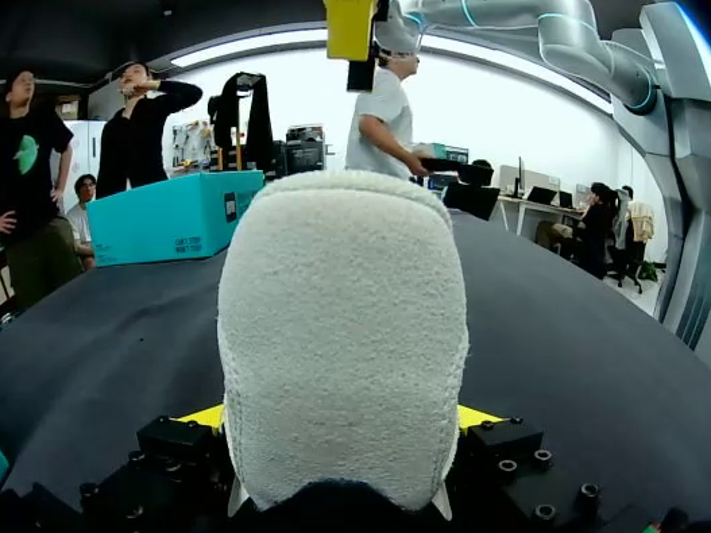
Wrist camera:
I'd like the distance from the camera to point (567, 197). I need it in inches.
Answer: 108.9 inches
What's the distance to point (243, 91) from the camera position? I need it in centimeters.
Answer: 205.0 centimeters
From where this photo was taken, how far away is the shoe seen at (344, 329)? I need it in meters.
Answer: 0.050 meters
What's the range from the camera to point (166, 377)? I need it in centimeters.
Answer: 15.5 centimeters
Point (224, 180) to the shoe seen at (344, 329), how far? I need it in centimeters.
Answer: 51.1 centimeters
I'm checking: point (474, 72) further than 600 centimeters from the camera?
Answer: no
